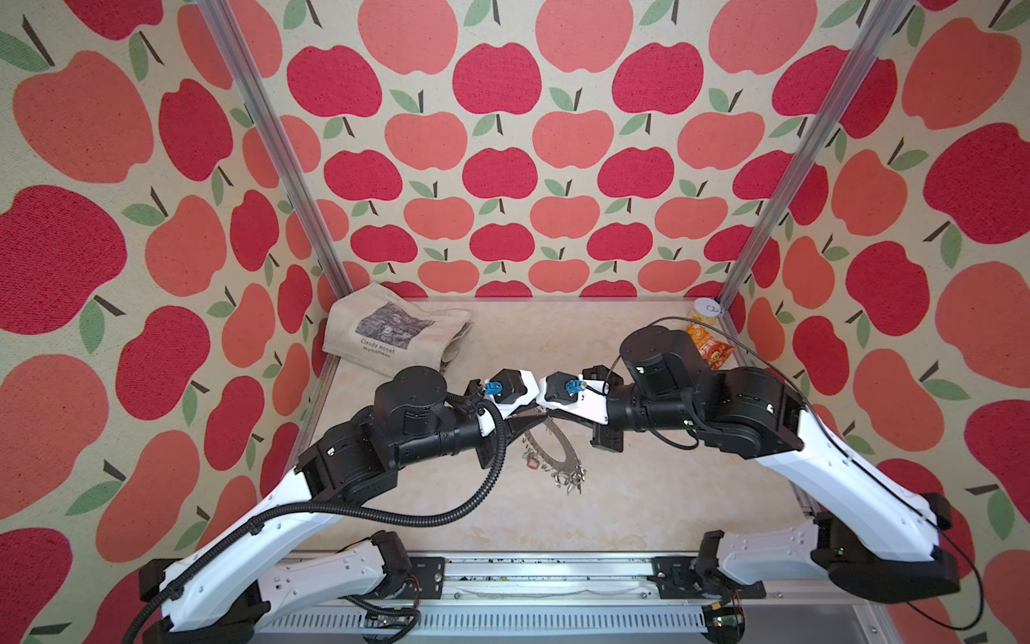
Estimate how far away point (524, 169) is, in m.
0.980
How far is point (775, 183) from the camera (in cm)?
97.8
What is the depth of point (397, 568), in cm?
65.0
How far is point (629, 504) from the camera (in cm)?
84.4
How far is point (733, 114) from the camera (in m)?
0.874
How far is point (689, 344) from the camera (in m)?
0.391
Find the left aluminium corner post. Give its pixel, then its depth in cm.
(270, 125), 86.0 cm
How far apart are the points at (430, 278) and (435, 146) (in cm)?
40.8
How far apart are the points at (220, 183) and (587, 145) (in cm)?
77.4
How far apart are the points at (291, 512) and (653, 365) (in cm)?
39.1
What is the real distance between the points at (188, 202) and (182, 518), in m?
0.526
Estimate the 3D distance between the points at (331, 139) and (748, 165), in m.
0.992
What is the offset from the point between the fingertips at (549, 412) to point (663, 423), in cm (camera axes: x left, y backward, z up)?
-11.7, 12.5, 1.2
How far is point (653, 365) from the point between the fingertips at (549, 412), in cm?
21.1
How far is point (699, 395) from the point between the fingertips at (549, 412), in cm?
22.3
